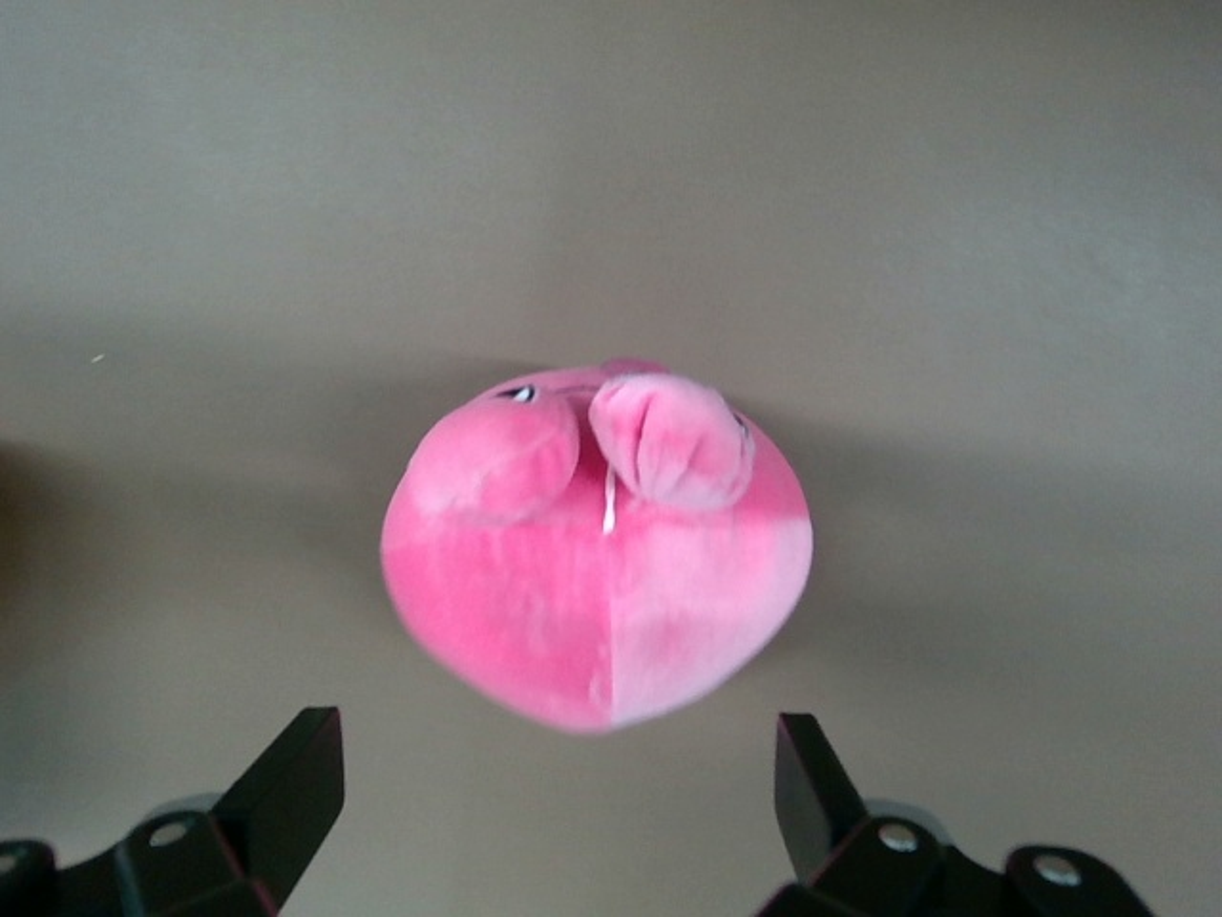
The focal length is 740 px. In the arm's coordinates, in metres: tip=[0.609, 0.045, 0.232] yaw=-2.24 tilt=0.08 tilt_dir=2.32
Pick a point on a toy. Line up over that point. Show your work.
Toy: at (596, 533)
Going straight down, the gripper lands at: (585, 578)
Error right in the image ≈ 0.005 m
Error up in the image ≈ 0.017 m
Image right, in the arm's axes = (cos(yaw), sin(yaw)) = (cos(-2.24), sin(-2.24)) = (-0.620, -0.784)
Image up, in the arm's axes = (-sin(yaw), cos(yaw)) = (0.784, -0.620)
Move = error right × image right + error up × image up = 0.005 × (-0.620, -0.784) + 0.017 × (0.784, -0.620) = (0.010, -0.014) m
Goal = tip + move = (0.609, 0.045) + (0.010, -0.014) = (0.619, 0.031) m
Distance to move = √(0.010² + (-0.014)²) = 0.017 m
Lined up before moving (within 0.02 m)? 0.017 < 0.02, so yes
